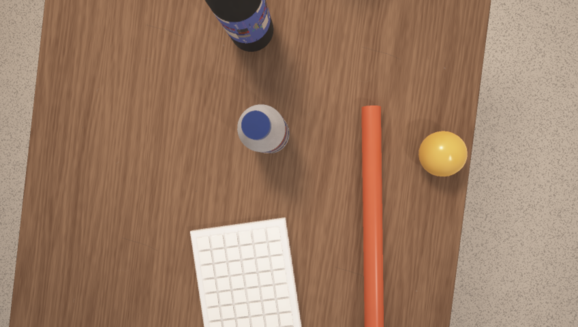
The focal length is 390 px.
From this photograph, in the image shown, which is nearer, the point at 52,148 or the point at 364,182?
the point at 364,182

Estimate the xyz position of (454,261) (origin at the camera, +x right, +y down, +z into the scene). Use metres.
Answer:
(0.219, 0.130, 0.521)

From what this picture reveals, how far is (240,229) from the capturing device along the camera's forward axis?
52.5 centimetres

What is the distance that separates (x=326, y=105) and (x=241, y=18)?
0.170 meters

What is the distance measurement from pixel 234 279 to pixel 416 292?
242 mm

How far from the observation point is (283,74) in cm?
53.4

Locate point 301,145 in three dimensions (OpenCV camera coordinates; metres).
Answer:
(0.017, -0.024, 0.533)

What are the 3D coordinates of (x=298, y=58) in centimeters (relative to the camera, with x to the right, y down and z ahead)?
(1.2, -14.2, 53.3)

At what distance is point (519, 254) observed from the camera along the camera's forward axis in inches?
50.25

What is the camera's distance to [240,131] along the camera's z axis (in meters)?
0.436

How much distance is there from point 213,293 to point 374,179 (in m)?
0.261

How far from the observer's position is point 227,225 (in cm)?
53.3

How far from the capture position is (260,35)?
1.591 ft

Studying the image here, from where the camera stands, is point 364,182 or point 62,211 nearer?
point 364,182

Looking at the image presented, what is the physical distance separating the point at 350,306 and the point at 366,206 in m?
0.140

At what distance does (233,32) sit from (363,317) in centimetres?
40.2

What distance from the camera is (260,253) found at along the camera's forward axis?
0.521 metres

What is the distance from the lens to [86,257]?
0.554m

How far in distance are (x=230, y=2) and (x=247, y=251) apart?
306 mm

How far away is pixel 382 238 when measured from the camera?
0.527 m
